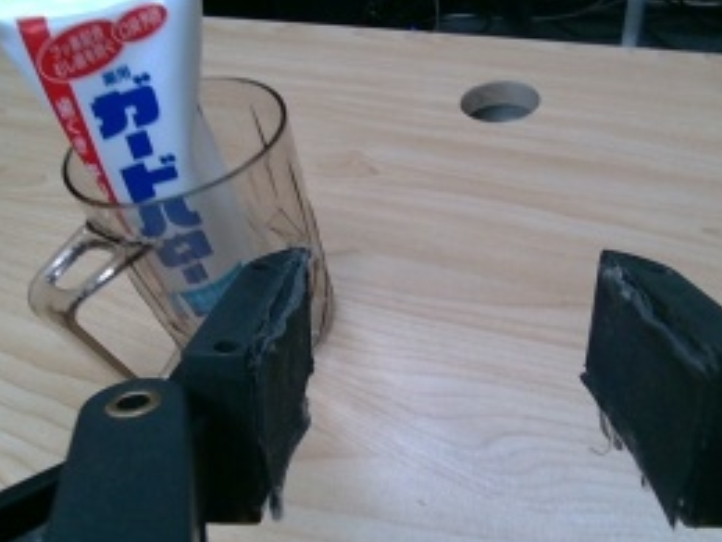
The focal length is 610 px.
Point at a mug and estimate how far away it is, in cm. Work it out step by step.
Position in the image: (248, 207)
Edges: (62, 246), (308, 204)
Size in the image = sqrt((308 - 62)^2 + (246 - 204)^2) = 250 px
True size ≈ 8.2 cm
Depth = focal length * true size / size in the image = 610 * 8.2 / 250 = 20.0 cm
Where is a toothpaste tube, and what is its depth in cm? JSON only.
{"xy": [98, 31], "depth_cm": 16.1}
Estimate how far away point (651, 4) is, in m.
1.78
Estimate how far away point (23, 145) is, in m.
0.42
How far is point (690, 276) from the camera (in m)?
0.26
